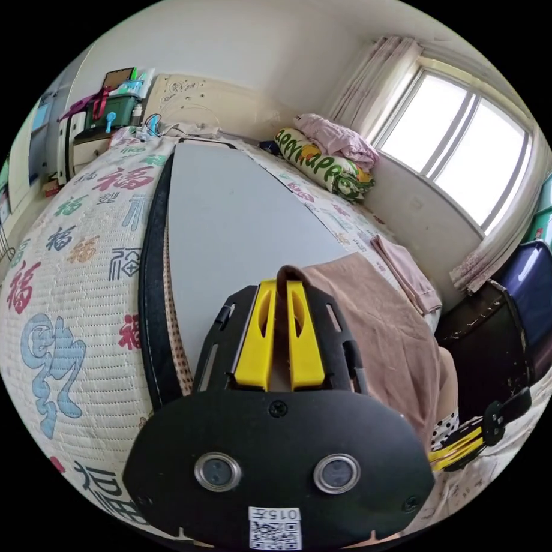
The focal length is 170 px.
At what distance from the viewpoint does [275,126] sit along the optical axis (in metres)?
1.73

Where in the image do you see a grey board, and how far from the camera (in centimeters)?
[232,217], 42.3 centimeters

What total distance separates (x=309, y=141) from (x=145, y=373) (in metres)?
2.03

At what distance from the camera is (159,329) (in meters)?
0.20

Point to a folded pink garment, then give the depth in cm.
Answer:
(406,271), 70.0 cm

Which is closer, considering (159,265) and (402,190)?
(159,265)

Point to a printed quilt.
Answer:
(70,271)

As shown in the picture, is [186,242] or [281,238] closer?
[186,242]

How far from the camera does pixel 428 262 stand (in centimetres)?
117.8

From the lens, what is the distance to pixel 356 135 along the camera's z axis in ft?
3.83

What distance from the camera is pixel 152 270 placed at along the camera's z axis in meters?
0.24

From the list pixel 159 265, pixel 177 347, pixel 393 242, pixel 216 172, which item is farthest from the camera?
pixel 393 242

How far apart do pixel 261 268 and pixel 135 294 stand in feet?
0.78

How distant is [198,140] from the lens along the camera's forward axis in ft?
3.48

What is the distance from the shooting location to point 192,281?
0.26 m

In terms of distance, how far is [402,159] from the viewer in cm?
137.3

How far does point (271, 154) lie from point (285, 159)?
0.18 m

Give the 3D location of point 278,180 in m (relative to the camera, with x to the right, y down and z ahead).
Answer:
(0.012, -0.513, 0.828)

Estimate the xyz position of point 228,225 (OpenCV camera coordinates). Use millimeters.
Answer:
(-118, -125, 396)

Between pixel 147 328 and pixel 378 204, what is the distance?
2.03 meters
